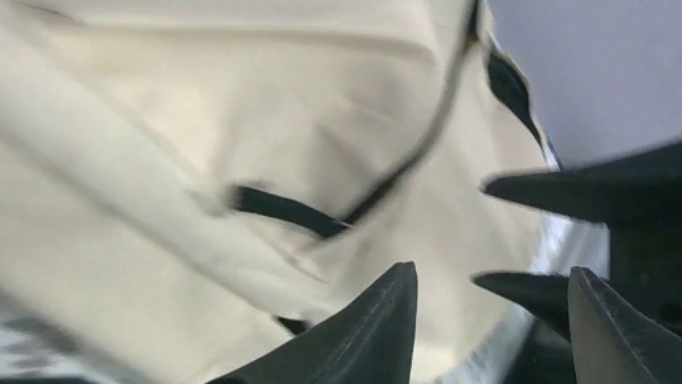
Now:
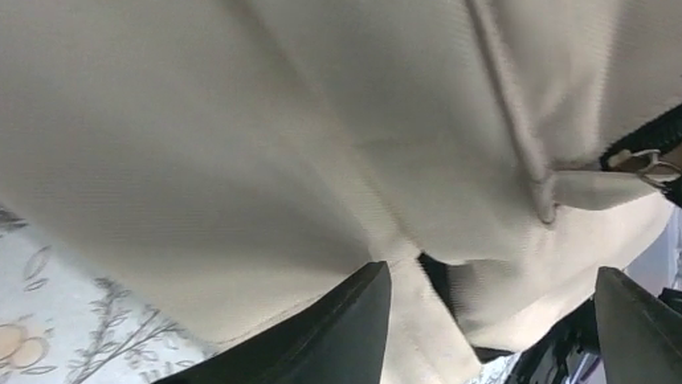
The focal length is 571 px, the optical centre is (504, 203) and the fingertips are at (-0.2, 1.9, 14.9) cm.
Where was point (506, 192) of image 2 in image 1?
[286, 270]
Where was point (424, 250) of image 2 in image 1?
[276, 314]
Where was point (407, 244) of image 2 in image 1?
[262, 313]
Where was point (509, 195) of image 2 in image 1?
[288, 271]
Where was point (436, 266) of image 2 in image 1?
[291, 323]
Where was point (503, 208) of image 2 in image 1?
[292, 278]
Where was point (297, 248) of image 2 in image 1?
[187, 321]
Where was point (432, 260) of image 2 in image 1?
[286, 319]
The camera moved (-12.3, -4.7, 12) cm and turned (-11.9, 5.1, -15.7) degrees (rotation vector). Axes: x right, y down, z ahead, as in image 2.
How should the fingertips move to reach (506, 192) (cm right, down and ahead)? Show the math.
In image 1: (286, 270)
Lens distortion: small
With the camera's turn undone = (286, 270) rotated by (11.9, -5.1, 15.7) degrees = (230, 81)
Shift in x = 230 - 506 = -276 px
Pixels from centre = 230 - 504 = -274 px
Depth = (focal length × move right - pixels from centre × move ahead) / shift = (571 × (-12.3) - (-274) × 12) / (-276) = (-7023.3 - (-3288)) / (-276) = -3735.3 / (-276) = 13.5 cm
Right of the camera = (x - centre x) × depth / focal length = (506 - 504) × 13.5 / 571 = 0.0 cm
Down from the camera = (y - centre y) × depth / focal length = (192 - 203) × 13.5 / 571 = -0.3 cm
Offset = (right, down, depth) - fingertips = (0.0, -0.3, 13.5) - (-0.2, 1.9, 14.9) = (0.2, -2.2, -1.4) cm
Between the fingers? no
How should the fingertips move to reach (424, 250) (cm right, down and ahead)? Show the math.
In image 1: (276, 314)
Lens distortion: small
With the camera's turn undone = (276, 314) rotated by (11.9, -5.1, 15.7) degrees = (211, 123)
Shift in x = 211 - 424 = -213 px
Pixels from centre = 211 - 504 = -293 px
Depth = (focal length × move right - pixels from centre × move ahead) / shift = (571 × (-12.3) - (-293) × 12) / (-213) = (-7023.3 - (-3516)) / (-213) = -3507.3 / (-213) = 16.5 cm
Right of the camera = (x - centre x) × depth / focal length = (424 - 504) × 16.5 / 571 = -2.3 cm
Down from the camera = (y - centre y) × depth / focal length = (250 - 203) × 16.5 / 571 = 1.4 cm
Offset = (right, down, depth) - fingertips = (-2.3, 1.4, 16.5) - (-0.2, 1.9, 14.9) = (-2.1, -0.5, 1.6) cm
Between the fingers? maybe
